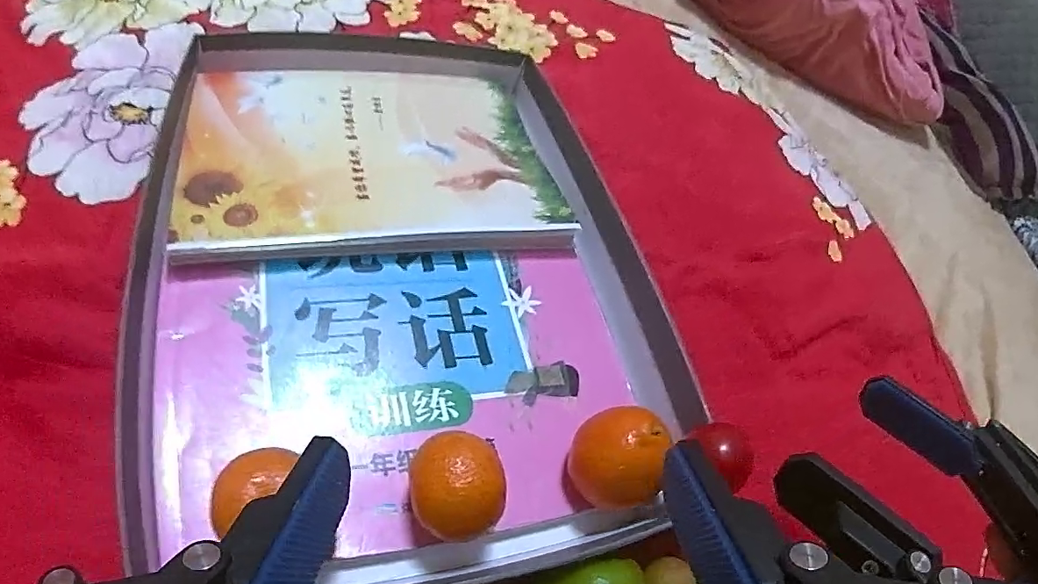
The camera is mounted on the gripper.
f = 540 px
> Tell me how far into the scene the red floral blanket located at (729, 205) sits, measured from the camera. Answer in inches.
13.9 in.
> Of the two, the orange located at (456, 470) and the sunflower-covered book located at (290, 161), which one is farther back?
The sunflower-covered book.
> I'd like to know the width of the orange located at (456, 470). Answer in inches.
1.2 in.
> Length of the straight line joining the red floral blanket located at (729, 205) and the sunflower-covered book located at (290, 161)? Answer in inches.
11.1 in.
